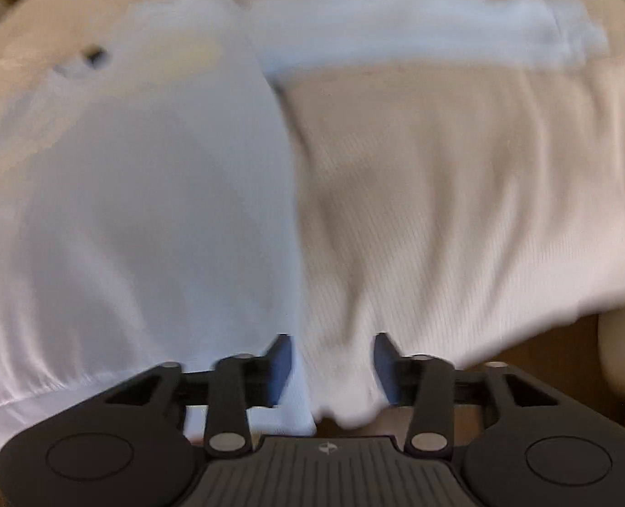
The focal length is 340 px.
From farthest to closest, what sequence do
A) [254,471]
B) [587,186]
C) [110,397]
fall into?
[587,186] > [110,397] > [254,471]

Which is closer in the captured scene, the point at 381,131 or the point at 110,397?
the point at 110,397

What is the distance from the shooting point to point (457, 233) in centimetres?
22.2

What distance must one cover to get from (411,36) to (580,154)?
18.8cm

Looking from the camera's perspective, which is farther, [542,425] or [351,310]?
[351,310]

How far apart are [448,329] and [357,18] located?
0.984 ft

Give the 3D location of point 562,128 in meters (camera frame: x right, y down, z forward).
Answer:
(0.220, -0.116, 0.229)

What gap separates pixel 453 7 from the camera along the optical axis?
27.3cm

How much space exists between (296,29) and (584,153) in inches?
11.67

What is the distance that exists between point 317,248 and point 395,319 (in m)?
0.072

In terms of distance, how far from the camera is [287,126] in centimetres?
25.8

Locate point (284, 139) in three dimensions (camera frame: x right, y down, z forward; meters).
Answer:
(-0.022, -0.088, 0.253)

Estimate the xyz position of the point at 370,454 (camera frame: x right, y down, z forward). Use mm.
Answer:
(10, 37, 54)

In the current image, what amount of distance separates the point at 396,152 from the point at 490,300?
0.130m

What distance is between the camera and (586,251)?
0.223 metres

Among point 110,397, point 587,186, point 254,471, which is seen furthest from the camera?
point 587,186

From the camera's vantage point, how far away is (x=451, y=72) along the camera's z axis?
0.259 m

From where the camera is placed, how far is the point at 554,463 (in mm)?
42

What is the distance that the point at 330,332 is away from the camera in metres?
0.225

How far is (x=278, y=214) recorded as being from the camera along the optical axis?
0.771 ft

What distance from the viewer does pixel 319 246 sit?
9.13 inches

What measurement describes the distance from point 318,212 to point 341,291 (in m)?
0.057
